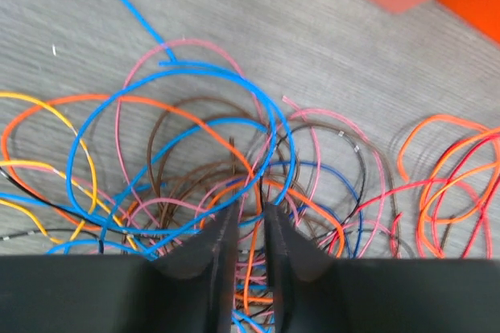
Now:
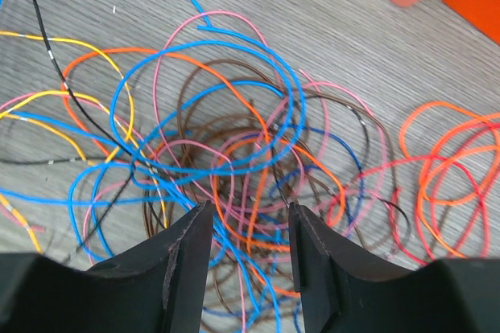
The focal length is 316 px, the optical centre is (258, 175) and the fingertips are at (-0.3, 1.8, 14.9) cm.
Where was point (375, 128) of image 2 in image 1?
[370, 152]
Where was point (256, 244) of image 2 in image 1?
[253, 300]
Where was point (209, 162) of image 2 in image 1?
[192, 213]
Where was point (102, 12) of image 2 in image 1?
[40, 55]
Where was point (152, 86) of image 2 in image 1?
[114, 136]
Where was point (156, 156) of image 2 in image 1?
[130, 217]
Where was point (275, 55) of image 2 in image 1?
[254, 84]
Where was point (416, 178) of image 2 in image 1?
[416, 199]
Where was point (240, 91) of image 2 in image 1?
[218, 130]
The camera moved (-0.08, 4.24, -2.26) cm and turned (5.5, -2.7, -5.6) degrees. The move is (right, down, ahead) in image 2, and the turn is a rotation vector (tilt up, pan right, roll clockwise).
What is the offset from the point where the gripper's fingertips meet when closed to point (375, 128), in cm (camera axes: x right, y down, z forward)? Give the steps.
Match in image 1: (370, 152)
Lens distortion: small
Without the rotation = (370, 152) rotated by (-5.5, 2.7, 5.6) degrees = (387, 194)
Shift in y = 194 - 128 = 66 px
Pixels from centre = 194 - 175 = 19 px
Depth = (focal length * move down - pixels from centre * move ahead) / shift = (316 * 4.24 - 19 * (-2.26)) / 66 = (1339.84 - (-42.94)) / 66 = 1382.78 / 66 = 21.0 cm
Right of the camera = (x - centre x) * depth / focal length = (375 - 258) * 21.0 / 316 = 7.8 cm
Down from the camera = (y - centre y) * depth / focal length = (128 - 175) * 21.0 / 316 = -3.1 cm
Offset = (right, down, depth) - fingertips = (7.8, -3.1, 21.0) - (-0.3, 1.8, 14.9) = (8.1, -4.9, 6.1) cm
If I closed now, would that point be between the fingertips? no
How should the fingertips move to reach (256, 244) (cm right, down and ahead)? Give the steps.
Match in image 1: (253, 300)
Lens distortion: small
Without the rotation = (253, 300) rotated by (-5.5, 2.7, 5.6) degrees = (254, 336)
Shift in y = 336 - 244 = 92 px
Pixels from centre = 336 - 175 = 161 px
Depth = (focal length * move down - pixels from centre * move ahead) / shift = (316 * 4.24 - 161 * (-2.26)) / 92 = (1339.84 - (-363.86)) / 92 = 1703.7 / 92 = 18.5 cm
Right of the camera = (x - centre x) * depth / focal length = (256 - 258) * 18.5 / 316 = -0.1 cm
Down from the camera = (y - centre y) * depth / focal length = (244 - 175) * 18.5 / 316 = 4.0 cm
Offset = (right, down, depth) - fingertips = (-0.1, 4.0, 18.5) - (-0.3, 1.8, 14.9) = (0.2, 2.2, 3.6) cm
If I closed now, would that point be between the fingertips? no
